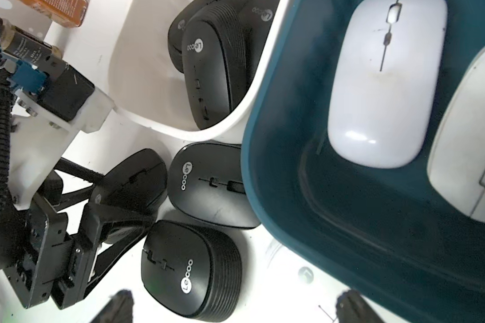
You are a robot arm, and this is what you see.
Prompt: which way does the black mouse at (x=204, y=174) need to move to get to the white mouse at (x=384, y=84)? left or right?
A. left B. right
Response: B

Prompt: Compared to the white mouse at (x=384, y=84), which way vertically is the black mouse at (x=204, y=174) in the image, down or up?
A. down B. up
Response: A

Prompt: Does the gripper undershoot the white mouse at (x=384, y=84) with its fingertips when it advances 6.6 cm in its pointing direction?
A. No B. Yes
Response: B

